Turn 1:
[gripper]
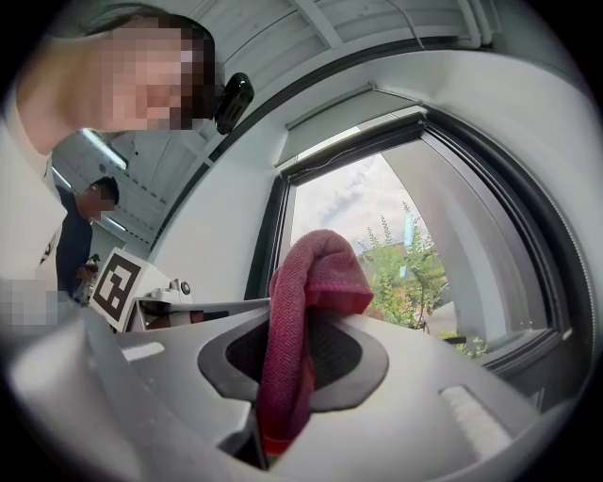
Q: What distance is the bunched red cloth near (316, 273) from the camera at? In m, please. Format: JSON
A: {"estimate_m": 0.085}
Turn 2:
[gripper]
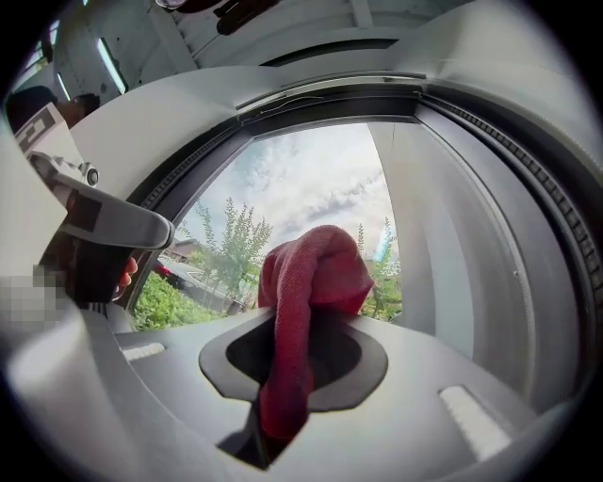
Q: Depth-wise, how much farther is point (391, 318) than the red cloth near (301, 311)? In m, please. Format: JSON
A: {"estimate_m": 1.524}
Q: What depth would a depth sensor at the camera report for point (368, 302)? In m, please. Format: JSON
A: {"estimate_m": 1.846}
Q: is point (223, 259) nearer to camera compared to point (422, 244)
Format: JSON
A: {"estimate": false}
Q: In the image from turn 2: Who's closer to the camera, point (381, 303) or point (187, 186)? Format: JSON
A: {"estimate": "point (187, 186)"}
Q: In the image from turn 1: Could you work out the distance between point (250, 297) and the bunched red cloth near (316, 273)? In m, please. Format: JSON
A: {"estimate_m": 0.343}
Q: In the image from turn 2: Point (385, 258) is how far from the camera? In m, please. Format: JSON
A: {"estimate_m": 1.933}
